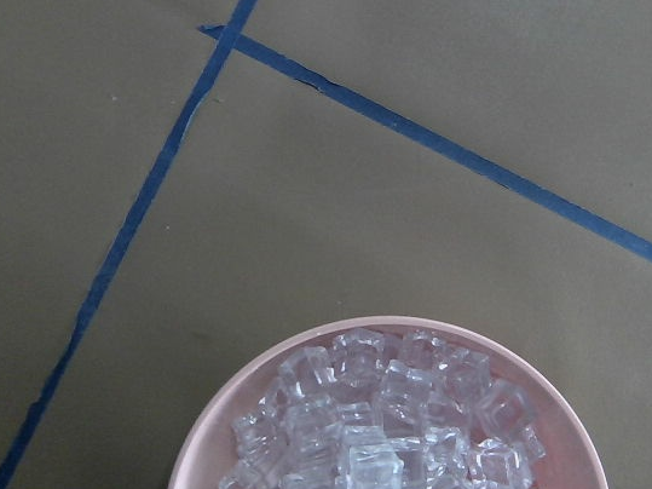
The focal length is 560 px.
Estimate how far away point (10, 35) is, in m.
0.345
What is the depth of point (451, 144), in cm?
34.6
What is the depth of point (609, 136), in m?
0.346
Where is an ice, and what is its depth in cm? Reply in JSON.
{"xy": [503, 413], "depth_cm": 29.0}
